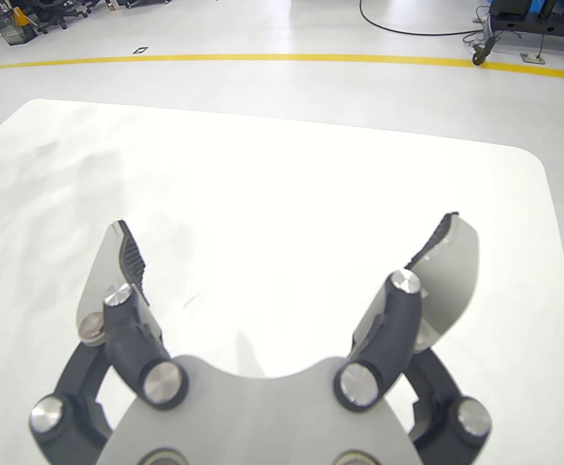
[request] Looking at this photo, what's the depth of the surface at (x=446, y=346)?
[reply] Roughly 22.9 centimetres.
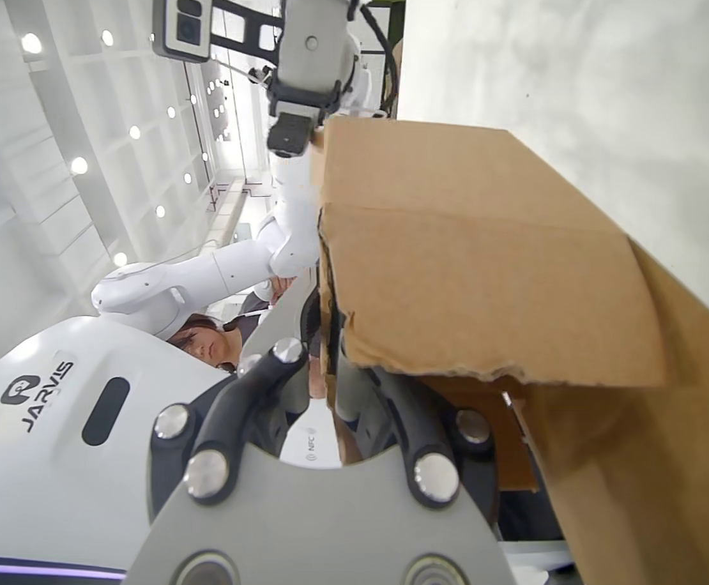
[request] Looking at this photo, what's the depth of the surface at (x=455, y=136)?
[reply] Roughly 10.8 centimetres.
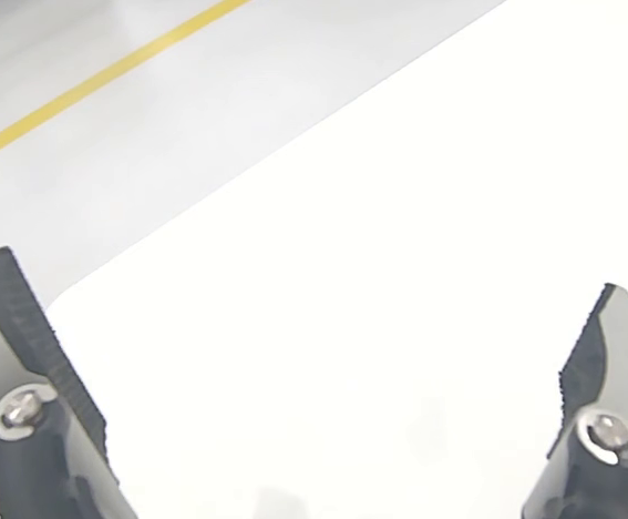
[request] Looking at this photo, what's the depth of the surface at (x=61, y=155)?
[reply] Roughly 148.6 centimetres.
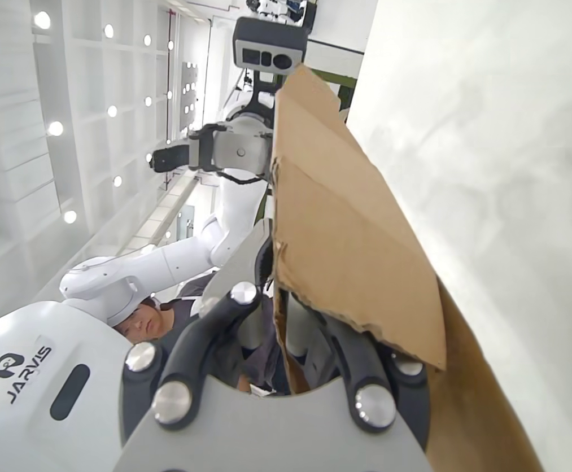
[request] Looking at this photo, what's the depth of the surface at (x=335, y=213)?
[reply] Roughly 8.7 centimetres.
